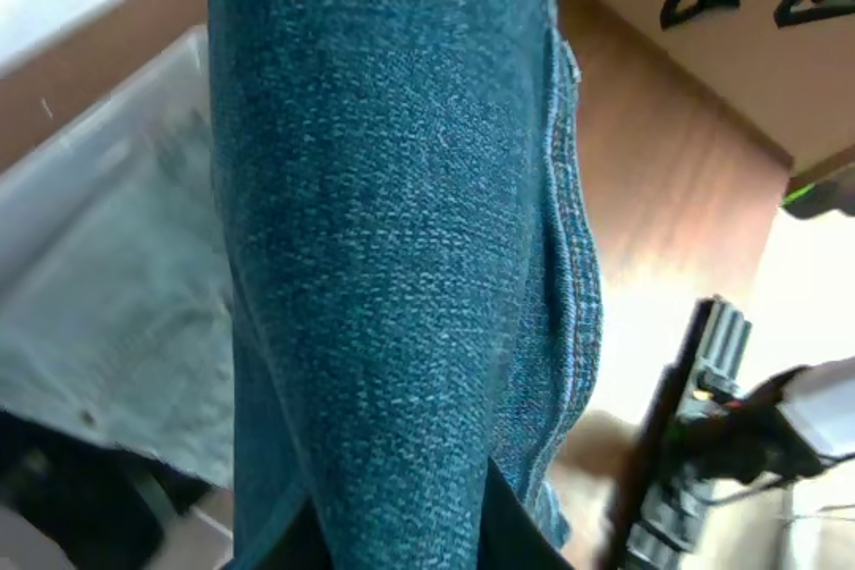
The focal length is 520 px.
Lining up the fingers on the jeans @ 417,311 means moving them 0 cm to the right and 4 cm up.
